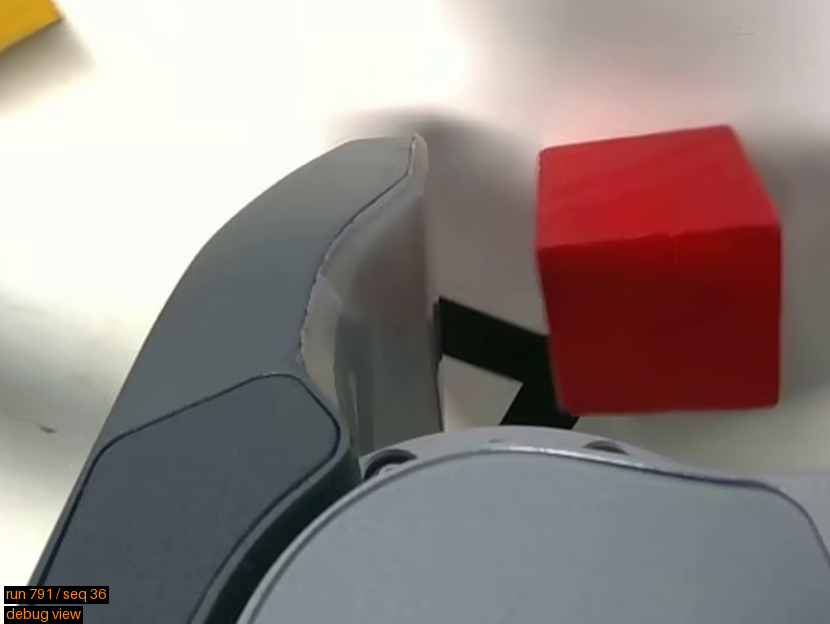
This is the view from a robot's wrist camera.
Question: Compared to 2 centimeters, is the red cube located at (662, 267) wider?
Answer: yes

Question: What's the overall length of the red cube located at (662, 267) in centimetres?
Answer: around 5.3 centimeters

